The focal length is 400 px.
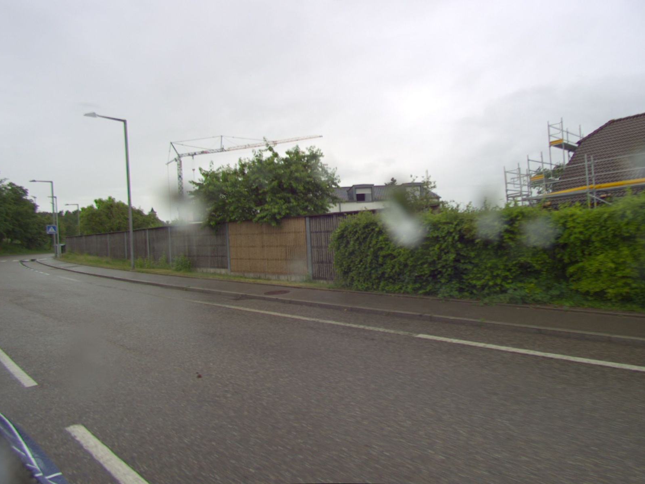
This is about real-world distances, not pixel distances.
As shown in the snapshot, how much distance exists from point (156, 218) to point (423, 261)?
40.0 m

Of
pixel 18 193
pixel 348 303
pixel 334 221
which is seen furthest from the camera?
pixel 18 193

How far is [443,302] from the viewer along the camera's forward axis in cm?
936

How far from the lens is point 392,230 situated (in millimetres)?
10928

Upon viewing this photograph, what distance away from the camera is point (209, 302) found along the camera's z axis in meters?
11.6

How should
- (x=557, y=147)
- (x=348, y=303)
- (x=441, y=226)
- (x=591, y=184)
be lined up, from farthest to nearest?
1. (x=557, y=147)
2. (x=591, y=184)
3. (x=348, y=303)
4. (x=441, y=226)

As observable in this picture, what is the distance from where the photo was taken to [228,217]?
59.6ft

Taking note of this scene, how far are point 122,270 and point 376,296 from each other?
19.0m

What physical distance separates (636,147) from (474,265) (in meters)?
14.6

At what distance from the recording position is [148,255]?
2471 centimetres

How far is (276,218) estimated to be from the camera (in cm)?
1594

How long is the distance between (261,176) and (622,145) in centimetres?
1725

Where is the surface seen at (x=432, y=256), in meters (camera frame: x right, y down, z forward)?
(2.79, 0.35, 10.04)

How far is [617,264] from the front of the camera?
7.61 meters

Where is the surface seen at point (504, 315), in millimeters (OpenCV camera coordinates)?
(3978, 1549, 8625)

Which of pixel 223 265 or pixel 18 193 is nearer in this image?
pixel 223 265

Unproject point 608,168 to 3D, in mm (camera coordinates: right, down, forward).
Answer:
(13001, -3250, 17754)

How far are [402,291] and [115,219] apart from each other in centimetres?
4196

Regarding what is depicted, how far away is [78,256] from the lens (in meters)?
37.4

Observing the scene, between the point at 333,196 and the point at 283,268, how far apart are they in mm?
4134

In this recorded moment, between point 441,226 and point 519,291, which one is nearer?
point 519,291

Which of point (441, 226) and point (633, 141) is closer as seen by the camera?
point (441, 226)

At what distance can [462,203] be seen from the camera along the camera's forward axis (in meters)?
9.72
